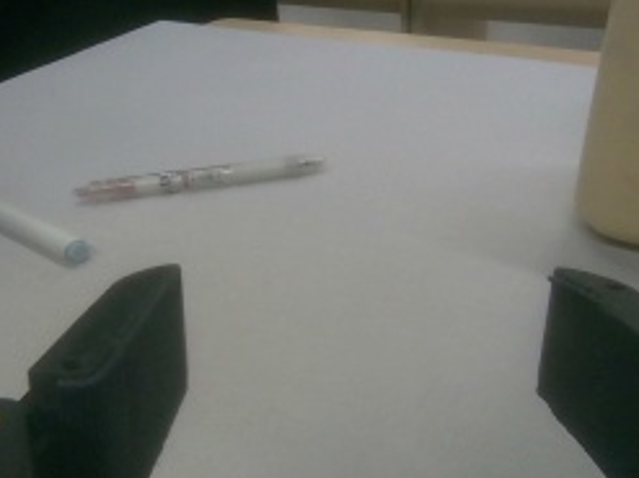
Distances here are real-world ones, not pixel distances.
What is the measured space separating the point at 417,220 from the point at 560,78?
0.214 metres

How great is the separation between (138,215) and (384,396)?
185 mm

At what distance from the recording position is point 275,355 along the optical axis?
8.58 inches

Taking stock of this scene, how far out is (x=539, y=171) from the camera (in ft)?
1.024

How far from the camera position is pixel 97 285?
0.265 meters

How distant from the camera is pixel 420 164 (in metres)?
0.333

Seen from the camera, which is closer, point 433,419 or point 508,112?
point 433,419

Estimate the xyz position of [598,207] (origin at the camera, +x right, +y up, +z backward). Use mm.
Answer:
(123, 13, -249)

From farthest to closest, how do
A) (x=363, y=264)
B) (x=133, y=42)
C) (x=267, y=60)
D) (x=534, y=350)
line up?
1. (x=133, y=42)
2. (x=267, y=60)
3. (x=363, y=264)
4. (x=534, y=350)

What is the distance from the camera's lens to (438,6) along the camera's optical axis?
172.5cm

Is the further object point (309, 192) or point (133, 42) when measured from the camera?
point (133, 42)

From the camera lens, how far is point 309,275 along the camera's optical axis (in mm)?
257

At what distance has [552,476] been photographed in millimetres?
166

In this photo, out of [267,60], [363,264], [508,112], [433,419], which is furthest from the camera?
[267,60]

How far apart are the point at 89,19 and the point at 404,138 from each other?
4.037ft

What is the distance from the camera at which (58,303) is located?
257 mm

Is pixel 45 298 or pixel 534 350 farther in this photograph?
pixel 45 298

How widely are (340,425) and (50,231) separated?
194mm

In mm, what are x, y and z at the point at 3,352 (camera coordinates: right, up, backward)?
(-134, -48, -233)

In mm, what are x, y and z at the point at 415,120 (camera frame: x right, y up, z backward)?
(64, 80, -382)

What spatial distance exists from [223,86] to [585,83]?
27.8 cm

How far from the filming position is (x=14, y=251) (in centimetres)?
29.6
